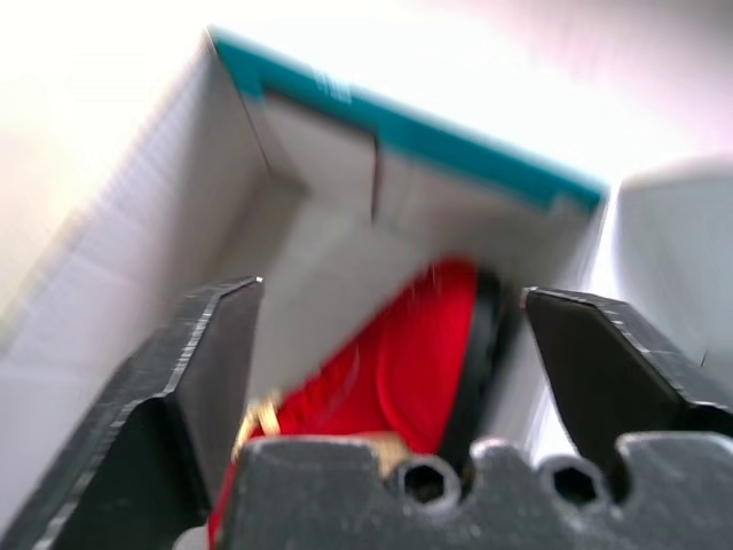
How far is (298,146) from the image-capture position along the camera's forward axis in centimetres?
19.1

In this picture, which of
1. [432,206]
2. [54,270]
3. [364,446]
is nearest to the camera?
[364,446]

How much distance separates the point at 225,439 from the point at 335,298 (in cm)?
14.1

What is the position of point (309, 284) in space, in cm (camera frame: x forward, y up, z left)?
(21.4, -0.5, 2.5)

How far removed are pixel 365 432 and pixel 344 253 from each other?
0.08 m

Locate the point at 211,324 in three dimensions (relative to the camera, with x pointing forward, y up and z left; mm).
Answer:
(70, -8, 23)

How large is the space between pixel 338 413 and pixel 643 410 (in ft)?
0.44

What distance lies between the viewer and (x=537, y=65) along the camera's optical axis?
0.23 meters

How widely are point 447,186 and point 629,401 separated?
111mm

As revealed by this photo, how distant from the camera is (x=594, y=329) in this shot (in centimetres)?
7.5

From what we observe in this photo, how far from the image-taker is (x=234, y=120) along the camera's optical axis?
18.0 centimetres

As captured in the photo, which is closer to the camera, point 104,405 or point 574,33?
point 104,405

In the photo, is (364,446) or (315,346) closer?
(364,446)

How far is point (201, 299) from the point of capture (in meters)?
0.08

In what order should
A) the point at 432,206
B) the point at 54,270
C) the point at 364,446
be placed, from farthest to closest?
the point at 432,206
the point at 54,270
the point at 364,446

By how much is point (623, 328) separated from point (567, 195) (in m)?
0.08

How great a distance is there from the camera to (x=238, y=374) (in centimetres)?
8.2

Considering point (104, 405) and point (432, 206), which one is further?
point (432, 206)

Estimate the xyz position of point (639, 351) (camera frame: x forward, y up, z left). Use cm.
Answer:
(6.6, -1.1, -4.0)

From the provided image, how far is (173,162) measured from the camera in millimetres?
158

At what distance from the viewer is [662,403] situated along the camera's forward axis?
0.06 m

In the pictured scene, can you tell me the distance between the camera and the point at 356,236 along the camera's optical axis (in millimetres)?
222

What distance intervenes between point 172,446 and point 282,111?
0.456 feet
